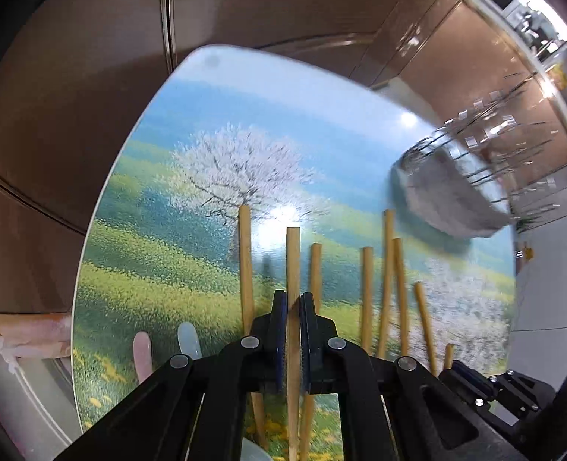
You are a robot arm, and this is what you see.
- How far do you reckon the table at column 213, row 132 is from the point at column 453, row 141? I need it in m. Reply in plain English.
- A string stretched from the table at column 213, row 132 to the point at column 453, row 141 would measure 0.21 metres.
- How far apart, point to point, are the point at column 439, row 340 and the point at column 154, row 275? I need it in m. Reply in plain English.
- In the real scene, the point at column 439, row 340 and the point at column 154, row 275 are separated by 0.28 metres, point to point.
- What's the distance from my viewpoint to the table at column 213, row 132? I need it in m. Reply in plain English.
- As far as I can tell, the table at column 213, row 132 is 0.19 metres from the camera.
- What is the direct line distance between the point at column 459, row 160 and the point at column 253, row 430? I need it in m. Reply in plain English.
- Taking depth into account, the point at column 459, row 160 and the point at column 253, row 430 are 0.28 metres apart.
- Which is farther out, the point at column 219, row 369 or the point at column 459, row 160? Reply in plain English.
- Of the point at column 219, row 369 and the point at column 459, row 160, the one farther from the camera is the point at column 459, row 160.
